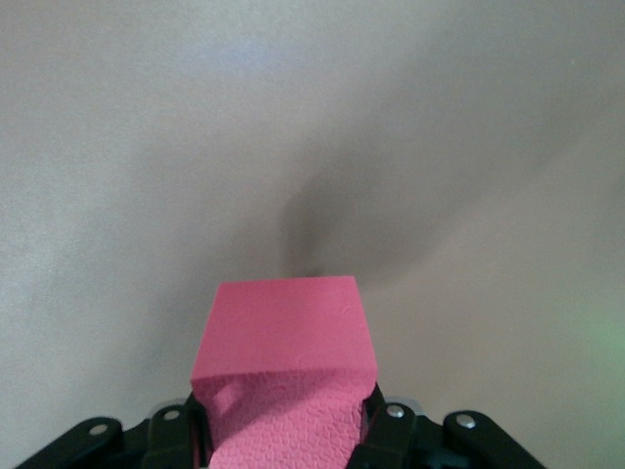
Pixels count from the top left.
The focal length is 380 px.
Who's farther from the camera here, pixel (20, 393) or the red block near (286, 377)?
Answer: pixel (20, 393)
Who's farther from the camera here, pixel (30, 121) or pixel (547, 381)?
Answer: pixel (547, 381)
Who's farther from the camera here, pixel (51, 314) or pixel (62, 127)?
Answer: pixel (51, 314)
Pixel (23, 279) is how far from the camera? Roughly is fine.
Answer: 20 cm
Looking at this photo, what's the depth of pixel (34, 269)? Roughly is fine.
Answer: 20 cm
